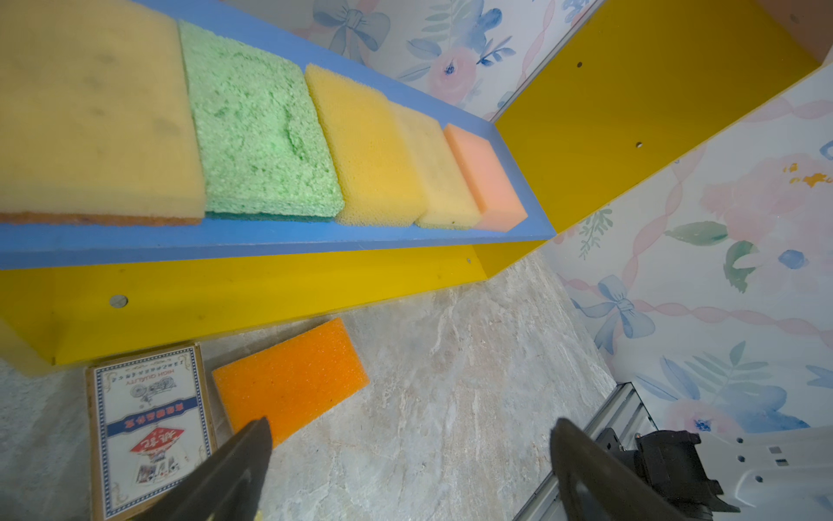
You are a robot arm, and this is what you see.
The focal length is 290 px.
Would advancing the gripper 30 cm along its pointing direction carry the fingertips beyond the point level with the pale yellow sponge at (380, 181)? Format: JSON
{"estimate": true}

right or left: where does the pale yellow sponge at (380, 181) have to go to get to the dull yellow sponge at (100, 156)? Format: JSON
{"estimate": "left"}

quick one: in the image, would the orange sponge at (293, 380) go down or up to get to the pale yellow sponge at (380, 181)? Format: JSON
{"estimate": "up"}

Can you tell me whether the printed card box at (152, 429) is within 10 cm of the gripper's fingertips in a straight line? Format: JSON
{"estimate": false}

